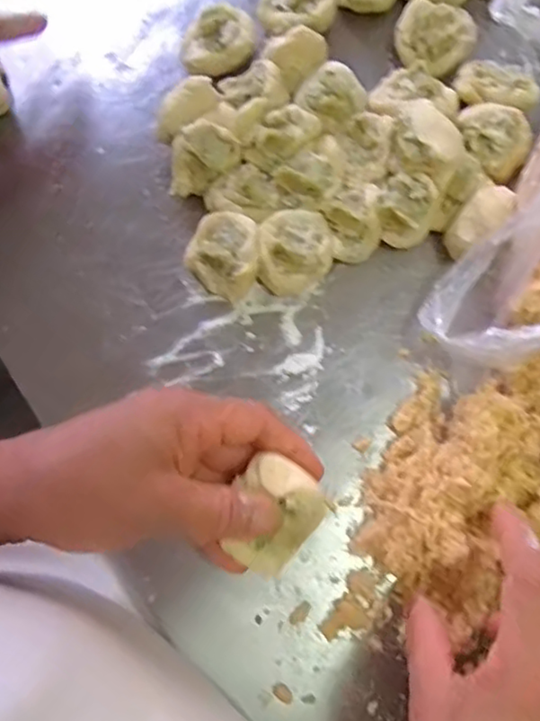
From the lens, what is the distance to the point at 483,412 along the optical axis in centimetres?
34.0

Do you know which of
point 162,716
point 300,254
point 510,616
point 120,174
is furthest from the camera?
point 120,174

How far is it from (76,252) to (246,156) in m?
0.130

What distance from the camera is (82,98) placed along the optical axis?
0.419 metres

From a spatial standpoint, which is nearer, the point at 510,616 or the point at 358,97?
the point at 510,616

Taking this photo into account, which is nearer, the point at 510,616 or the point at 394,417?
the point at 510,616

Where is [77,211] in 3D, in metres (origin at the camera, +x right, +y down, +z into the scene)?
(-0.128, -0.099, 0.409)

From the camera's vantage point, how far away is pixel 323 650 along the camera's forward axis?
35.5cm

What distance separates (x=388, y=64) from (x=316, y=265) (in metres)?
0.166

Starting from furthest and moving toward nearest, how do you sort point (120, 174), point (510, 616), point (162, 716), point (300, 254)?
point (120, 174)
point (300, 254)
point (510, 616)
point (162, 716)

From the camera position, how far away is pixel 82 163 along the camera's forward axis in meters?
0.413

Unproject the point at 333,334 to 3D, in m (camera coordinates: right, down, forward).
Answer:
(0.041, -0.017, 0.391)

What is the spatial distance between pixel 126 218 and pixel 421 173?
193mm

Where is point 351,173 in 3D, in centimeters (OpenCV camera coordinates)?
(5.2, -12.0, 38.9)

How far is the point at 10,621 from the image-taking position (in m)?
0.236

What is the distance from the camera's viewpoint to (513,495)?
13.81 inches

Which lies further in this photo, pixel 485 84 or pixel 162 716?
pixel 485 84

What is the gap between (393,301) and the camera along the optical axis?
398 mm

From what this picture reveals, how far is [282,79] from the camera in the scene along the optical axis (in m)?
0.384

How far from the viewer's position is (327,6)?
1.328 ft

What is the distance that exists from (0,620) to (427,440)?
234 mm

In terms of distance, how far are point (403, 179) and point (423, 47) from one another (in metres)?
0.104

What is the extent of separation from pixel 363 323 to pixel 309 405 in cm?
6.3
